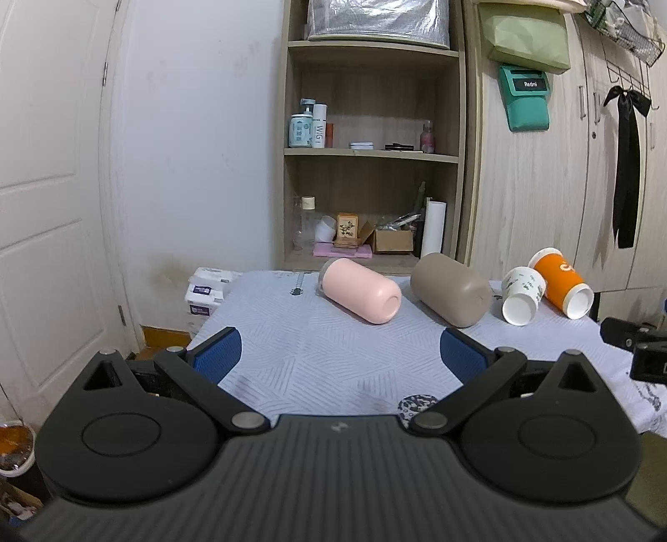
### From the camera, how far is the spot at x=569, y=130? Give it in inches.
24.5 in

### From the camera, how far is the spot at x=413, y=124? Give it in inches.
37.5 in

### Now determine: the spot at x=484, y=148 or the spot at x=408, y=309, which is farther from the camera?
the spot at x=484, y=148

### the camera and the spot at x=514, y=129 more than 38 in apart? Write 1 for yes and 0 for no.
0

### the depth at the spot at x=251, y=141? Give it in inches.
41.6 in

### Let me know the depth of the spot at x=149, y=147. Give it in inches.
41.6 in

